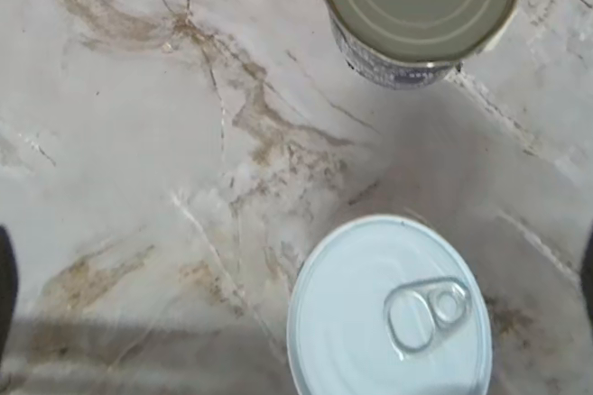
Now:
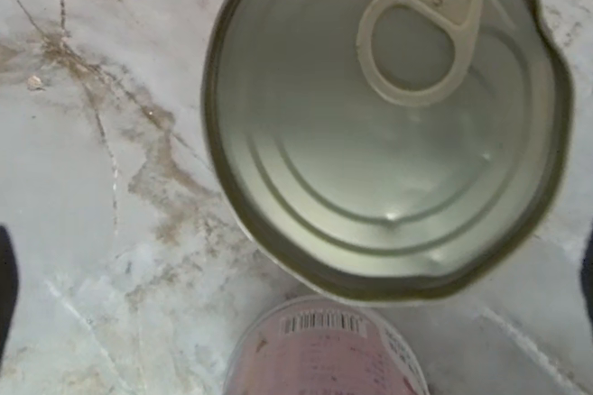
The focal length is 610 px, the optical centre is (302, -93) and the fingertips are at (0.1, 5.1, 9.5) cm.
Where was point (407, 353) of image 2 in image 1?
[444, 246]
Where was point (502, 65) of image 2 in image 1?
out of view
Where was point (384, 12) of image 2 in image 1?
out of view
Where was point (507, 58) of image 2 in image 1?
out of view
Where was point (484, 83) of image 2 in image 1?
out of view
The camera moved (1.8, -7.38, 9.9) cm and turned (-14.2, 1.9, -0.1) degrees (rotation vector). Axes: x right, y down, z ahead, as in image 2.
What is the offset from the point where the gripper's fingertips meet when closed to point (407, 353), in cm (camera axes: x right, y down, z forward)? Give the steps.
In image 1: (444, 246)
Lens distortion: small
Corrected for the turn = (444, 246) rotated by (14.2, -1.9, 0.1) degrees = (410, 68)
Shift in y = 68 - 353 = -285 px
Pixels from centre = 68 - (-93) = 161 px
Depth = (focal length * move down - pixels from centre * move ahead) / shift = (610 * (-7.38) - 161 * 9.9) / (-285) = (-4501.8 - 1593.9) / (-285) = -6095.7 / (-285) = 21.4 cm
Right of the camera ~ 3.7 cm
Down from the camera ~ 14.7 cm
Offset = (right, down, depth) - fingertips = (3.7, 14.7, 21.4) - (0.1, 5.1, 9.5) = (3.6, 9.6, 11.9) cm
Would closing now pinch that exact spot? no
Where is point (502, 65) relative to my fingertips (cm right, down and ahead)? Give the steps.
In image 1: out of view, so can't triangulate
Depth ~ 12.2 cm
Right of the camera ~ 4.0 cm
Down from the camera ~ 3.0 cm
Offset = (right, down, depth) - fingertips = (4.0, 3.0, 12.2) - (0.1, 5.1, 9.5) = (3.9, -2.1, 2.7) cm
Would closing now pinch that exact spot? no
